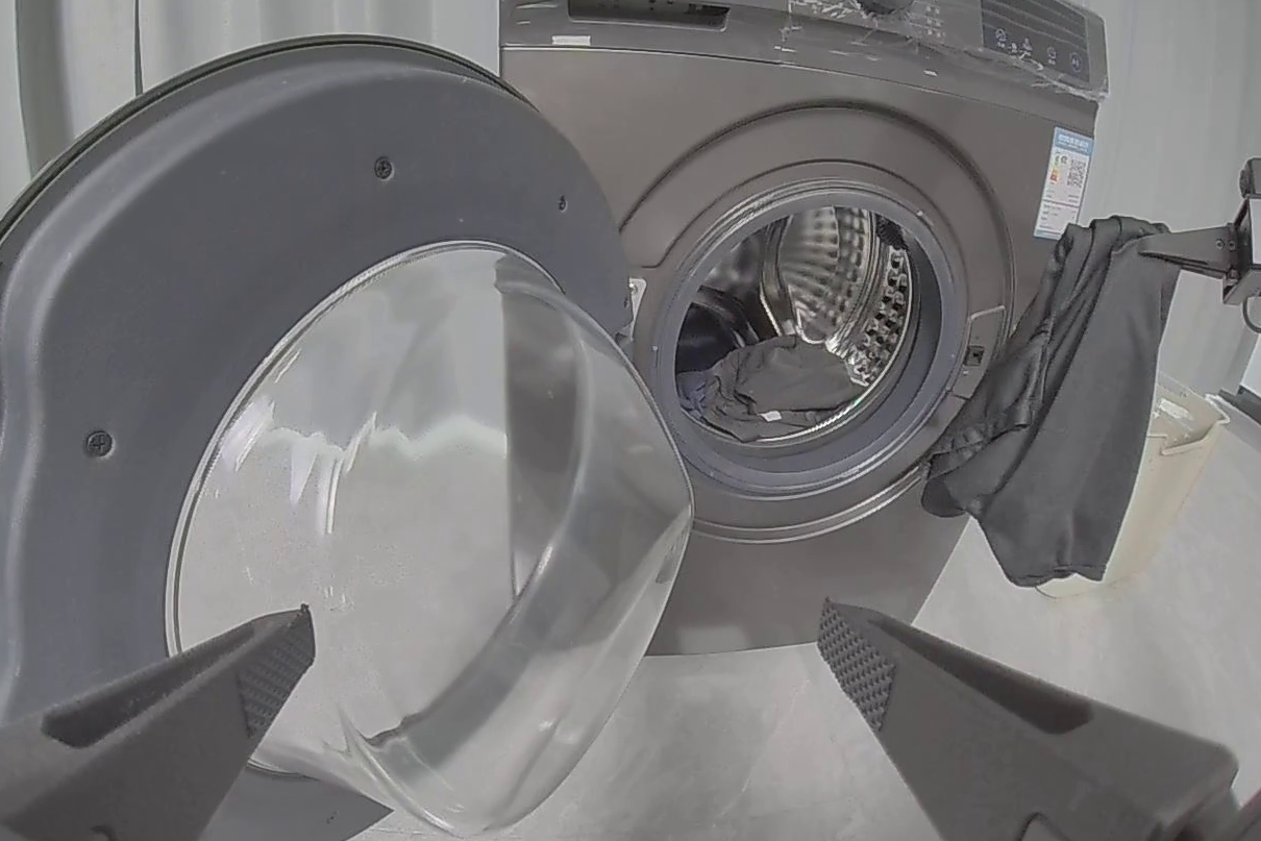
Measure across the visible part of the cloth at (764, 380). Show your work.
True size ≈ 11.0 cm
Opposite edges: (752, 344), (781, 430)
Size in the image = √((781 - 752)² + (430 - 344)²) = 91 px
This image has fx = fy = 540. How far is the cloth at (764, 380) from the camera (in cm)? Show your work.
Distance = focal length × true size / size in the image = 540 × 11.0 / 91 = 65.3 cm
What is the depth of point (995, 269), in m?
0.442
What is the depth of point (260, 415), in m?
0.163
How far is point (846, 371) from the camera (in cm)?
62.0
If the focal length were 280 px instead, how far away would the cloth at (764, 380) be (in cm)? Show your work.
Distance = focal length × true size / size in the image = 280 × 11.0 / 91 = 33.8 cm
